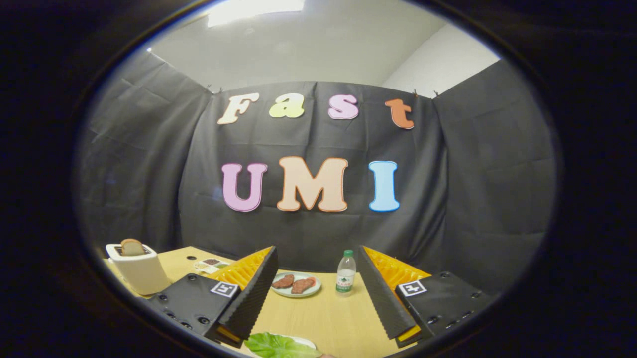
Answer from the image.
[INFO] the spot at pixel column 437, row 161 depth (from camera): 77.7cm.
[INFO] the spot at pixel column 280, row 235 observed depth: 80.2cm.
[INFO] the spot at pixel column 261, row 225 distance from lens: 80.5cm.
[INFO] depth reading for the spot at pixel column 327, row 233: 80.5cm.
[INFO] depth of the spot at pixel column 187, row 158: 81.5cm.
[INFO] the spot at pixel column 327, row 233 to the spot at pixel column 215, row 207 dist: 67.4cm.
